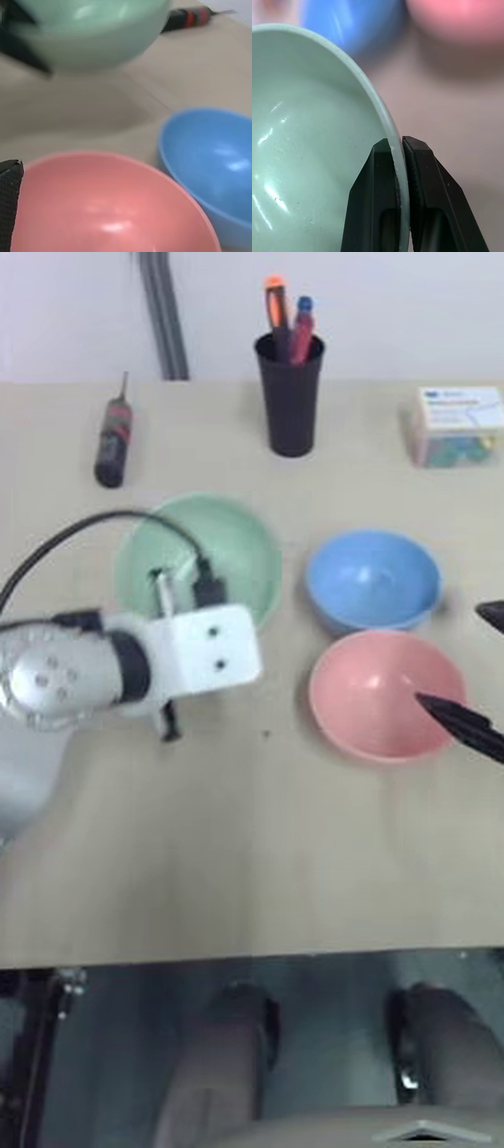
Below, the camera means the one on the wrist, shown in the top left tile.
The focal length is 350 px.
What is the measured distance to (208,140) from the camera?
0.329m

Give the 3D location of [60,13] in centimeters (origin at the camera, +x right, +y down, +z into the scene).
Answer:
(-6.0, -10.4, 31.9)

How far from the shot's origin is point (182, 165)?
1.015 feet

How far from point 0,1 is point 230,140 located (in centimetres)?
23.0

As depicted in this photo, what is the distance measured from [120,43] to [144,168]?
90 millimetres

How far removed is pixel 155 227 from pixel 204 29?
19.99 inches

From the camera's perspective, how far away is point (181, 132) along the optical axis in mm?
313

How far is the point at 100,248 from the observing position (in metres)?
0.236

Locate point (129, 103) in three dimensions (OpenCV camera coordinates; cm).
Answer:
(0.4, -2.5, 39.6)

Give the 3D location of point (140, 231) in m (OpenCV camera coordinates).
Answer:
(0.010, 0.073, 0.242)

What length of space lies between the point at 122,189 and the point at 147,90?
0.201m

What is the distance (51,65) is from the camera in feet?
0.872

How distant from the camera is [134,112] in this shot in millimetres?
384

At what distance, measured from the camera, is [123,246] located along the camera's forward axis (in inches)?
9.34

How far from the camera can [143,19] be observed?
24.5 cm

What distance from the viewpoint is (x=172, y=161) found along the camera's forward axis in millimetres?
301

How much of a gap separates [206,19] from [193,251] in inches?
20.83
